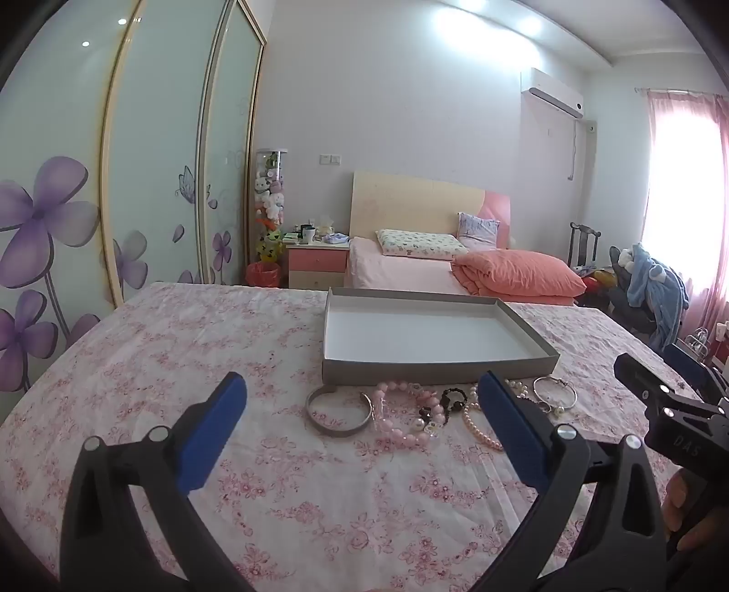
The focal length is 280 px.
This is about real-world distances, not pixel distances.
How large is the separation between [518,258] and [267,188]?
181.6 cm

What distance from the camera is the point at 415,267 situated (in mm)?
1778

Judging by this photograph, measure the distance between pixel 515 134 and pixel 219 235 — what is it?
2780 mm

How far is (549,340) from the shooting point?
43.6cm

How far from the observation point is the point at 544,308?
0.58 metres

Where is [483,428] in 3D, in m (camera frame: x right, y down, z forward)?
(0.127, 0.138, 0.252)

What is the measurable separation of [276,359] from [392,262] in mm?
1546

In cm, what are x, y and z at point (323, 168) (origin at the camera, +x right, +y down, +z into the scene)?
(-33.4, -107.4, 215.1)

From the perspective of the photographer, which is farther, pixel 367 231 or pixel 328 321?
pixel 367 231

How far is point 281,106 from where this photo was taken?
6.195ft

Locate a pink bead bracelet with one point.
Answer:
[401, 412]

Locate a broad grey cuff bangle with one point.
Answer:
[337,412]

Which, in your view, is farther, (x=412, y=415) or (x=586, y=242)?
(x=586, y=242)

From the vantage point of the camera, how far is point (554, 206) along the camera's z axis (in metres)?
2.45

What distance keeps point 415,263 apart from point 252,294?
146.7 centimetres

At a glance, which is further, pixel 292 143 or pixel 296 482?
pixel 292 143

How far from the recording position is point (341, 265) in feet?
6.91

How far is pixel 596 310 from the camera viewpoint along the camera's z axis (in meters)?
0.61

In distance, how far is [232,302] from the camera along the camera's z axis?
46.7 centimetres
